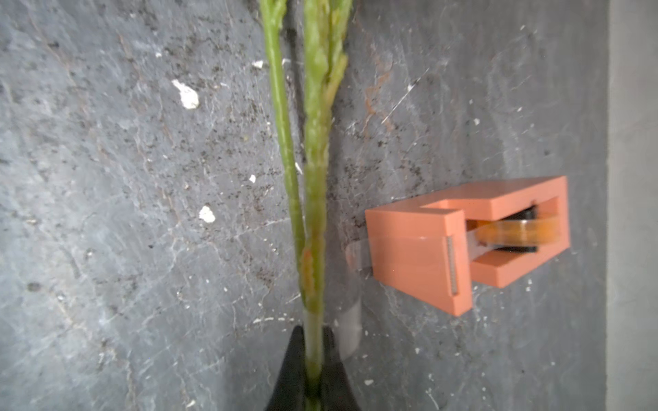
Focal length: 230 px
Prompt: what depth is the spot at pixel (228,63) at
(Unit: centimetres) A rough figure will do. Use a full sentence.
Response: The estimated depth of the spot at pixel (228,63) from the camera is 11cm.

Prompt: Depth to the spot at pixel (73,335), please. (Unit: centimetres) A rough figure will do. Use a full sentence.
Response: The z-distance from the camera to the spot at pixel (73,335) is 9cm.

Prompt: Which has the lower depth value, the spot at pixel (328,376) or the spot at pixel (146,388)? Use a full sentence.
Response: In the comparison between the spot at pixel (328,376) and the spot at pixel (146,388), the closer to the camera is the spot at pixel (328,376).

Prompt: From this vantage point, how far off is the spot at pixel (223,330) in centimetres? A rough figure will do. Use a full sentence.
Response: The camera's distance to the spot at pixel (223,330) comes out to 11cm.

